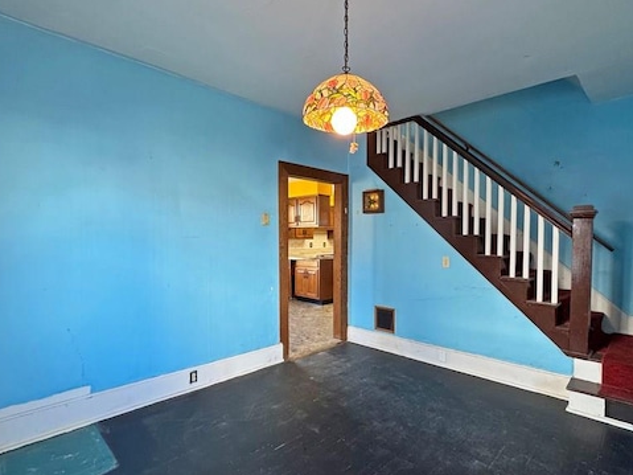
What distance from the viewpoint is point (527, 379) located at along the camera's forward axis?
9.34 feet

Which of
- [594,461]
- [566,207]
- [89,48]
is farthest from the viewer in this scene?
[566,207]

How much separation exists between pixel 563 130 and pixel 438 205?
147cm

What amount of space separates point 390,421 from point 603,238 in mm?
2705

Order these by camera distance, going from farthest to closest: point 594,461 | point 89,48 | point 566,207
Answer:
point 566,207
point 89,48
point 594,461

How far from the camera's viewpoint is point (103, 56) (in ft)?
8.63

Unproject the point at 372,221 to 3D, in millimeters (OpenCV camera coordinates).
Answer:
(709, -186, 4189)

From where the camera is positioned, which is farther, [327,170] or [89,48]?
[327,170]

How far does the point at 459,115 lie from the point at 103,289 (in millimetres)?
4095

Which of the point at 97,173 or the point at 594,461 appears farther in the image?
the point at 97,173

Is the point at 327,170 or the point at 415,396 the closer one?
the point at 415,396

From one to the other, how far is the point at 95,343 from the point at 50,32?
209 cm

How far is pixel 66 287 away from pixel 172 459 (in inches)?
52.7

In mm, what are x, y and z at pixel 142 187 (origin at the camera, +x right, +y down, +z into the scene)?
(-1330, -379, 2791)

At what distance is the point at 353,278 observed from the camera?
4.37 m

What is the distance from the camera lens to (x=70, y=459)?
6.96 ft

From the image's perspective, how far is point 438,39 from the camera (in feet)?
7.34

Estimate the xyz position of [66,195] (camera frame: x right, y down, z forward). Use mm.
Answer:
(-1664, -276, 2473)

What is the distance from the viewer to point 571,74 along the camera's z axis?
103 inches

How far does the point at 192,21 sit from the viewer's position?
2.22 m

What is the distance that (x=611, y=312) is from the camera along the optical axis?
3.04 metres

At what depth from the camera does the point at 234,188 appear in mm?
3326

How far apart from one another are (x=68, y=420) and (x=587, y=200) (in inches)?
186
